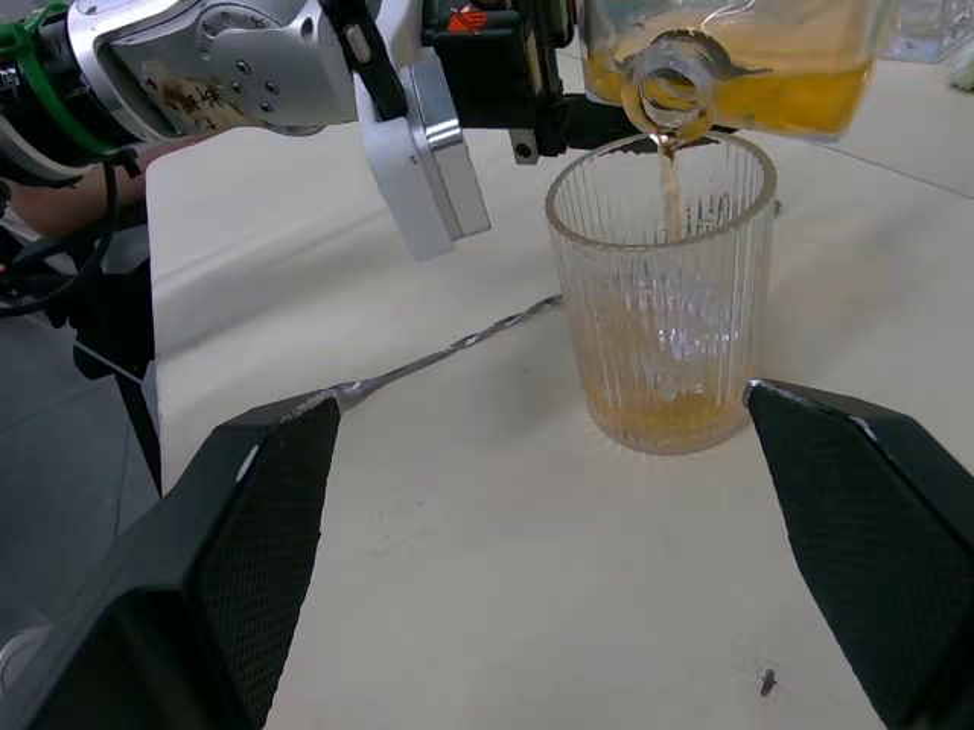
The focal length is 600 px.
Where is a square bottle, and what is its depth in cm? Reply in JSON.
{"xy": [729, 53], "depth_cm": 17.4}
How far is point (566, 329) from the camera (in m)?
0.283
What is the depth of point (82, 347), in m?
0.997
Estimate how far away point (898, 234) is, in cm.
27.3
